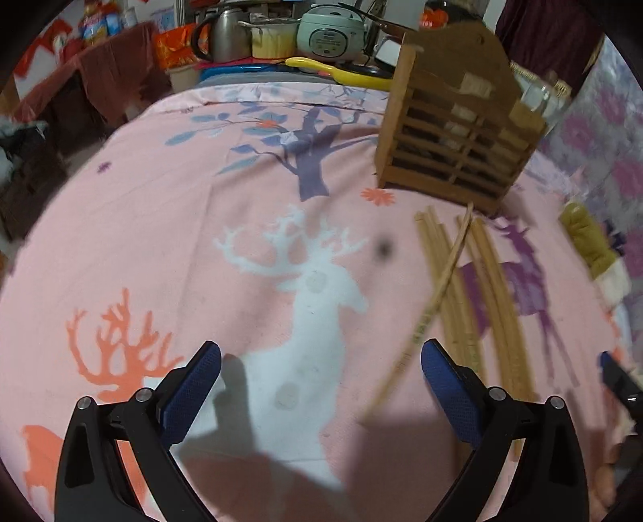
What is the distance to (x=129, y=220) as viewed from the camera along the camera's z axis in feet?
0.525

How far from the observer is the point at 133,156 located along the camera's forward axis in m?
0.213

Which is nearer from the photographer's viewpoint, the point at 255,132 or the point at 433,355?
the point at 433,355

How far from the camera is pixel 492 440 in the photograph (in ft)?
0.145

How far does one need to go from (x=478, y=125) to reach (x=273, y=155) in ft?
0.630

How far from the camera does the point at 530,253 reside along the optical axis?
0.204 meters

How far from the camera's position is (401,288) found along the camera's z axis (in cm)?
15.9

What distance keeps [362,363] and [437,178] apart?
0.181 m

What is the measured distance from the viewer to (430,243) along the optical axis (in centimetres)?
18.4

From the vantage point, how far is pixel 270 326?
133mm

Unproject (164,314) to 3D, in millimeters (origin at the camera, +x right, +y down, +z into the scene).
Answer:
(-95, 25, 126)

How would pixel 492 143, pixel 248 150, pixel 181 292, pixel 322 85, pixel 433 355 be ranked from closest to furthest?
pixel 433 355, pixel 181 292, pixel 492 143, pixel 248 150, pixel 322 85

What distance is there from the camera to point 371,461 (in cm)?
10.0

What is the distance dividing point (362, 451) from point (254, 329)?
8.9 centimetres

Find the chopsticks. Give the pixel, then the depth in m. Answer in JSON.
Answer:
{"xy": [490, 289], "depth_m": 0.169}

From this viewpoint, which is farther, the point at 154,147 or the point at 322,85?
the point at 322,85

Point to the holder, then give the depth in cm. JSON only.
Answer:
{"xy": [458, 136], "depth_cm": 16.6}

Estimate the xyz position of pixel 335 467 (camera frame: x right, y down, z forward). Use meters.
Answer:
(0.006, 0.098, 0.097)

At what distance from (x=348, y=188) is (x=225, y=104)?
0.927 ft
